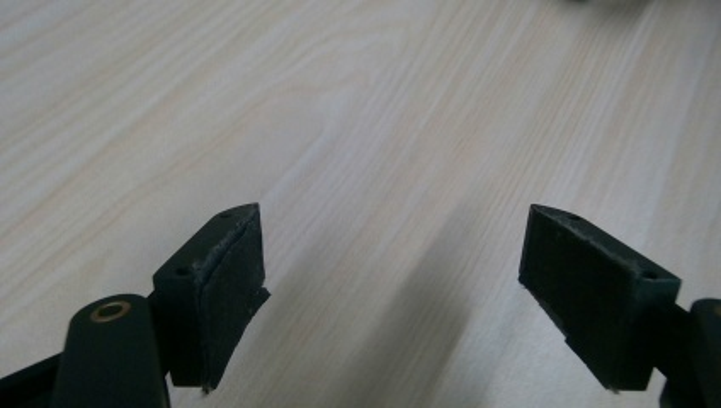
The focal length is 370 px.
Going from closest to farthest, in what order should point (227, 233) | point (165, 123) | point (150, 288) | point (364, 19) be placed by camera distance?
point (227, 233) < point (150, 288) < point (165, 123) < point (364, 19)

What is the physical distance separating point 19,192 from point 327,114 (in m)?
0.11

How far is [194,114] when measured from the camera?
0.476 feet

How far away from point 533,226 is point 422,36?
0.12m

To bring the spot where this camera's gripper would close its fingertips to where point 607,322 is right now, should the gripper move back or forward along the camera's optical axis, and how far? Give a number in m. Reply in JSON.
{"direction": "back", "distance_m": 0.041}

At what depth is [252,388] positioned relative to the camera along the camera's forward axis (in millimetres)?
110

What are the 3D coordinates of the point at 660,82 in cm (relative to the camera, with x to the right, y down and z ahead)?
(14.3, -5.7, 17.3)

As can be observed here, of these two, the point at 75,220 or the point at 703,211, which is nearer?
the point at 75,220

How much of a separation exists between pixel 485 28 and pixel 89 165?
18.1 cm

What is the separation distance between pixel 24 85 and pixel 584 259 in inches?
7.87

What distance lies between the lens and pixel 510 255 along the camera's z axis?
133 millimetres

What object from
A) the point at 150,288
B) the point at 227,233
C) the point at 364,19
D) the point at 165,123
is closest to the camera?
the point at 227,233

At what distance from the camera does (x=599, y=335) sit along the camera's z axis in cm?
7.4

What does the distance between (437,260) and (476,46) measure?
107 millimetres

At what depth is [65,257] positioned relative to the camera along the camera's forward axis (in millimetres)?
120

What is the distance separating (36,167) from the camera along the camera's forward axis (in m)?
0.13

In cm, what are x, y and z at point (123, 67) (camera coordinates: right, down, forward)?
(-9.8, -5.6, 15.1)

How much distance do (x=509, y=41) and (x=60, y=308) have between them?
20.8 cm

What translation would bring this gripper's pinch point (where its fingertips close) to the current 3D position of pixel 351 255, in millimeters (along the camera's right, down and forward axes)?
(-13, 12, 16)

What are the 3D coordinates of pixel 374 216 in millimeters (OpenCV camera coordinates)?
(6, 5, 134)

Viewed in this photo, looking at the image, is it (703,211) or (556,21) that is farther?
(556,21)

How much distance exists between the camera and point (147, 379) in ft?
0.16

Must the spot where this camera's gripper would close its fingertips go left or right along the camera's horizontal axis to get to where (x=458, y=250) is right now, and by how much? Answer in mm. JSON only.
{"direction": "right", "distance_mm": 25}

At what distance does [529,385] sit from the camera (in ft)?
0.38

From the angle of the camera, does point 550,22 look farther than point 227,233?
Yes

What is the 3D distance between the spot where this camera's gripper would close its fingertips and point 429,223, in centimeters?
2.7

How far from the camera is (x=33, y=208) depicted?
0.12 metres
